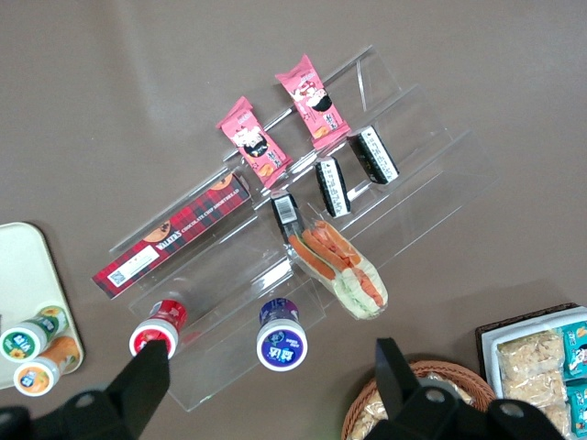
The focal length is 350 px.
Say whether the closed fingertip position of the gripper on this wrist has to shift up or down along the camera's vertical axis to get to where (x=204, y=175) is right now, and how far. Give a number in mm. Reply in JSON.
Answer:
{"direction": "up", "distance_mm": 125}

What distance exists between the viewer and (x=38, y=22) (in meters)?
0.508

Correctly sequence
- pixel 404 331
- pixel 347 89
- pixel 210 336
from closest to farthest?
1. pixel 347 89
2. pixel 210 336
3. pixel 404 331

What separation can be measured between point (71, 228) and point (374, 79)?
0.540 metres

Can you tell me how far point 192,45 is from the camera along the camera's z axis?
53.0cm

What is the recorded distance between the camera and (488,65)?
1.876 ft

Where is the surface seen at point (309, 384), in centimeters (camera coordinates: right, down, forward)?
(2.2, 30.0, 64.4)

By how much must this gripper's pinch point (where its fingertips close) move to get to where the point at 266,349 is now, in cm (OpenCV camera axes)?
(-2.4, 8.5, 22.3)

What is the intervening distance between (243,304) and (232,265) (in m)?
0.071

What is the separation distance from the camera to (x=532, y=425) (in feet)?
0.273

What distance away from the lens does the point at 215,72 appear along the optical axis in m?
0.539

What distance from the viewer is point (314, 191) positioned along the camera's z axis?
1.895 ft

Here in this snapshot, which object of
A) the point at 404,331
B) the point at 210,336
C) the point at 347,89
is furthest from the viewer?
the point at 404,331

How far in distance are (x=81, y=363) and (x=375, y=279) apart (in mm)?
533

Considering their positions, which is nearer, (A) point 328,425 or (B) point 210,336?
(B) point 210,336

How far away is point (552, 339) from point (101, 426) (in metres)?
0.733

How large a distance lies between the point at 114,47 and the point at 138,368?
55.6 cm

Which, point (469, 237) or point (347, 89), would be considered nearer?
point (347, 89)

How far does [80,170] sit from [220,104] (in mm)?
242

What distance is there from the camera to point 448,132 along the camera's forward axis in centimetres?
58.6

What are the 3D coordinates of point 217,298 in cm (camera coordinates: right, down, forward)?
(-13.5, 13.2, 59.8)

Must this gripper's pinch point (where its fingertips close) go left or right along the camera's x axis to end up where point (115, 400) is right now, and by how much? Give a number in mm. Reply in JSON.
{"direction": "left", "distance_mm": 44}

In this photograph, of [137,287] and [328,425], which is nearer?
[137,287]

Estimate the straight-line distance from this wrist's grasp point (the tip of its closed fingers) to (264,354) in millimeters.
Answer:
243

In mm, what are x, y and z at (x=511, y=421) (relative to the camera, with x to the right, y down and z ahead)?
(52, 49, 85)

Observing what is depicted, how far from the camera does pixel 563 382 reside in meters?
0.630

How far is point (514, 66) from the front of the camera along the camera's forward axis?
0.576 meters
